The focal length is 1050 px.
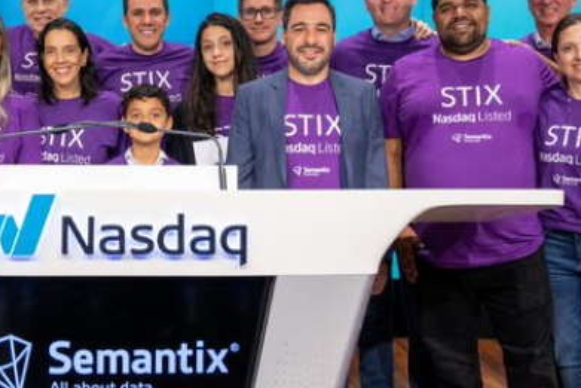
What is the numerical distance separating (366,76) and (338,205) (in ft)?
8.36

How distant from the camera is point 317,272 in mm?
1968

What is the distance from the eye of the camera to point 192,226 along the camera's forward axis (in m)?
1.89

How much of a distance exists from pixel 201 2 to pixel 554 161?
2741mm

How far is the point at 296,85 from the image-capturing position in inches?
139

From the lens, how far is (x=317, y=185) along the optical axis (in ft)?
11.4

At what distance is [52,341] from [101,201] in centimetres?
30

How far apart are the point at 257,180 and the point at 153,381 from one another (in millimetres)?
1537

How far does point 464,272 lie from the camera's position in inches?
144

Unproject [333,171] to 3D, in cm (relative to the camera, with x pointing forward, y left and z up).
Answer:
(349, -13, 7)

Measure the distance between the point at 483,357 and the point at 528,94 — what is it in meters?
2.53

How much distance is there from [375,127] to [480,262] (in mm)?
549

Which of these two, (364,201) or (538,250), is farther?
(538,250)

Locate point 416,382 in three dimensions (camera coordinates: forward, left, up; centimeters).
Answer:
(445, -49, -75)

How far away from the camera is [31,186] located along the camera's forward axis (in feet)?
6.66

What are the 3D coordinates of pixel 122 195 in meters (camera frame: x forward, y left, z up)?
(1.85, 0.30, 0.00)

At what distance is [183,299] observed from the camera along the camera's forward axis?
78.0 inches

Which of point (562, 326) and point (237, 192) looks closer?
point (237, 192)

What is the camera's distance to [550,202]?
204 centimetres

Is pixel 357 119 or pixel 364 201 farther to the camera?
pixel 357 119

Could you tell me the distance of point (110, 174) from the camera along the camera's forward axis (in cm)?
205
